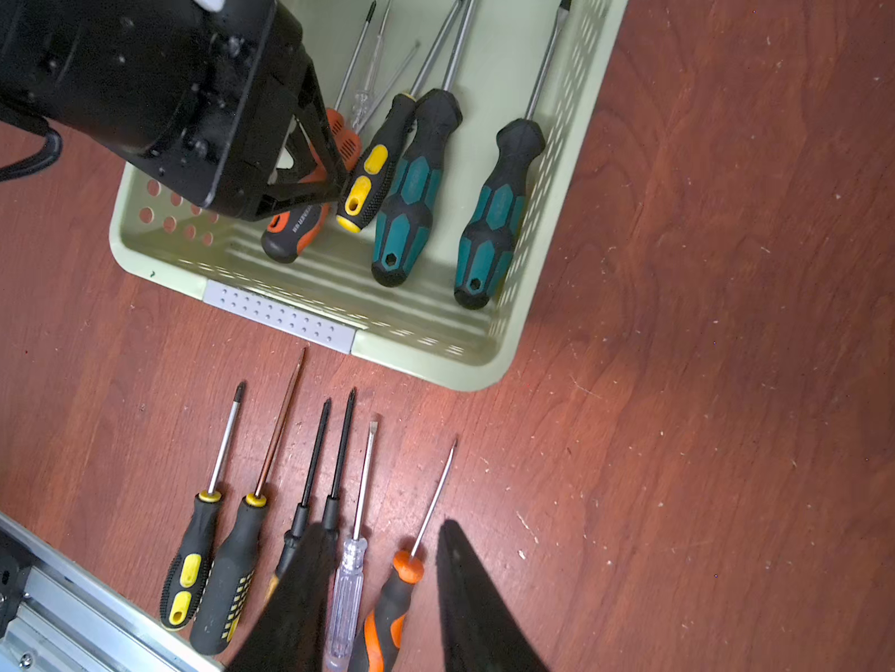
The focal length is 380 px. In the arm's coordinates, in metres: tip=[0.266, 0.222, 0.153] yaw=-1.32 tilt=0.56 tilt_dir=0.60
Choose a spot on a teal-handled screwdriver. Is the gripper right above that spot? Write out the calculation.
Teal-handled screwdriver: pixel (406, 215)
Spot straight below the gripper: (442, 433)
Gap right in the picture ≈ -0.017 m
Gap up in the picture ≈ 0.119 m
Picture right, in the arm's axes = (cos(yaw), sin(yaw)) = (cos(-1.32), sin(-1.32)) = (0.248, -0.969)
Picture up, in the arm's axes = (-sin(yaw), cos(yaw)) = (0.969, 0.248)
Move = gap right × picture right + gap up × picture up = -0.017 × (0.248, -0.969) + 0.119 × (0.969, 0.248) = (0.111, 0.046) m
Target = tip + move = (0.266, 0.222) + (0.111, 0.046) = (0.377, 0.268) m
Length of the move = √(0.111² + 0.046²) = 0.120 m
Lined up (within 0.02 m)? 0.120 ≥ 0.02, so no
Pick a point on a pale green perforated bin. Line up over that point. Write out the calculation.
Pale green perforated bin: pixel (189, 243)
Spot straight below the gripper: (442, 433)
Gap right in the picture ≈ -0.159 m
Gap up in the picture ≈ 0.112 m
Picture right, in the arm's axes = (cos(yaw), sin(yaw)) = (cos(-1.32), sin(-1.32)) = (0.248, -0.969)
Picture up, in the arm's axes = (-sin(yaw), cos(yaw)) = (0.969, 0.248)
Move = gap right × picture right + gap up × picture up = -0.159 × (0.248, -0.969) + 0.112 × (0.969, 0.248) = (0.069, 0.182) m
Target = tip + move = (0.266, 0.222) + (0.069, 0.182) = (0.335, 0.404) m
Length of the move = √(0.069² + 0.182²) = 0.195 m
Lined up before moving (within 0.02 m)? 0.195 ≥ 0.02, so no
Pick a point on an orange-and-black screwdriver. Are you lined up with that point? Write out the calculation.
Orange-and-black screwdriver: pixel (376, 647)
Spot straight below the gripper: (442, 433)
Gap right in the picture ≈ -0.036 m
Gap up in the picture ≈ -0.113 m
Picture right, in the arm's axes = (cos(yaw), sin(yaw)) = (cos(-1.32), sin(-1.32)) = (0.248, -0.969)
Picture up, in the arm's axes = (-sin(yaw), cos(yaw)) = (0.969, 0.248)
Move = gap right × picture right + gap up × picture up = -0.036 × (0.248, -0.969) + (-0.113) × (0.969, 0.248) = (-0.118, 0.007) m
Target = tip + move = (0.266, 0.222) + (-0.118, 0.007) = (0.148, 0.229) m
Length of the move = √((-0.118)² + 0.007²) = 0.118 m
Lined up (within 0.02 m)? 0.118 ≥ 0.02, so no
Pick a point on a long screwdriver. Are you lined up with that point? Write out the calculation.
Long screwdriver: pixel (491, 232)
Spot straight below the gripper: (442, 433)
Gap right in the picture ≈ 0.030 m
Gap up in the picture ≈ 0.108 m
Picture right, in the arm's axes = (cos(yaw), sin(yaw)) = (cos(-1.32), sin(-1.32)) = (0.248, -0.969)
Picture up, in the arm's axes = (-sin(yaw), cos(yaw)) = (0.969, 0.248)
Move = gap right × picture right + gap up × picture up = 0.030 × (0.248, -0.969) + 0.108 × (0.969, 0.248) = (0.112, -0.002) m
Target = tip + move = (0.266, 0.222) + (0.112, -0.002) = (0.378, 0.220) m
Length of the move = √(0.112² + (-0.002)²) = 0.112 m
Lined up (within 0.02 m)? 0.112 ≥ 0.02, so no
